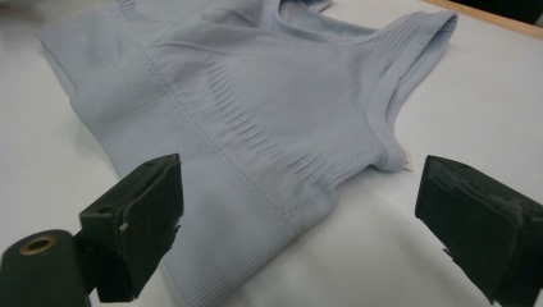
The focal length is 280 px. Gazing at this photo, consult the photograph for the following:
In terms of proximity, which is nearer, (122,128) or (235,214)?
(235,214)

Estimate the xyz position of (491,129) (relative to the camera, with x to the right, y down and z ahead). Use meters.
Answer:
(0.163, -0.018, 0.204)

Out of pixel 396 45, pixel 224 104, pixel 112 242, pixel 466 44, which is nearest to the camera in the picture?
pixel 112 242

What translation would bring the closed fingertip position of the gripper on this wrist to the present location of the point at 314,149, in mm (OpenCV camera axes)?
(19, -12, 64)

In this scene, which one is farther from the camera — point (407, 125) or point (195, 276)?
point (407, 125)

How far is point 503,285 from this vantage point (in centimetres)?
6.4

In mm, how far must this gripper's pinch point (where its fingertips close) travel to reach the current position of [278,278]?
53

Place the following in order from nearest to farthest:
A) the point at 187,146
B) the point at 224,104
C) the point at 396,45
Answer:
1. the point at 187,146
2. the point at 224,104
3. the point at 396,45

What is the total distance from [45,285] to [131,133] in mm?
145

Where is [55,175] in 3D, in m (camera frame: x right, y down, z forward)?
(-0.130, 0.013, 0.167)

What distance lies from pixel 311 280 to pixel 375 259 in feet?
0.12

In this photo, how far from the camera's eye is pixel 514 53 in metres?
0.28

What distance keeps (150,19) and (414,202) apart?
0.848 ft

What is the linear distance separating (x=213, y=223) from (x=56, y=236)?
8.6cm

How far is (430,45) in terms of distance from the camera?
26.4cm

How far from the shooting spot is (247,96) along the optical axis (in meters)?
0.20

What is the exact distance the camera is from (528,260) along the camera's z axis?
0.06 meters

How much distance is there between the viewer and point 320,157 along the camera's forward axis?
0.561 feet

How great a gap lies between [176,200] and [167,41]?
0.16 meters

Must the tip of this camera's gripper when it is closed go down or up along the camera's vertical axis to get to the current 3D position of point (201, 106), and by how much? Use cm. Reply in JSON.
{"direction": "up", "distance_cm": 4.0}

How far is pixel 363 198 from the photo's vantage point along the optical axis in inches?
6.26

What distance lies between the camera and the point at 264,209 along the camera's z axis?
0.489ft

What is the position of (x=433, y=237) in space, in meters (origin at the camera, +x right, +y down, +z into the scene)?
(0.087, 0.044, 0.147)

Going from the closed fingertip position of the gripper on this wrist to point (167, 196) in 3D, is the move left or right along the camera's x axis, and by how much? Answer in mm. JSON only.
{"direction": "left", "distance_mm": 39}

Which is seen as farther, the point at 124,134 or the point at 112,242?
the point at 124,134

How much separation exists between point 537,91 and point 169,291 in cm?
32.0

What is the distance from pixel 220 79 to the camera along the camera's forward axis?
0.20 m
